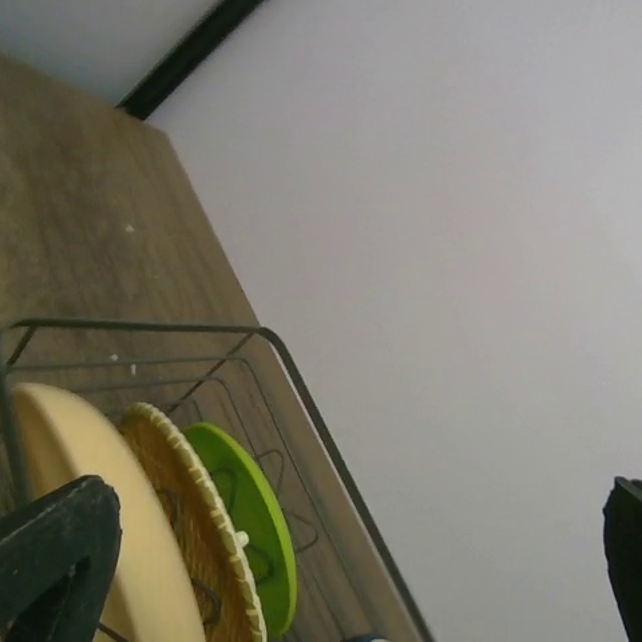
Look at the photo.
To get the tool pointing straight at the tan plate at pixel <135, 515>, which way do I go and by how much (cm)? Answer in JSON. Positive means right and up.
Answer:
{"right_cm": -7.8, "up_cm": -6.6}
Give me the range from the camera to the tan plate at pixel <135, 515>. Report lengths in cm. Answer in JSON.
Answer:
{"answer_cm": 18.0}
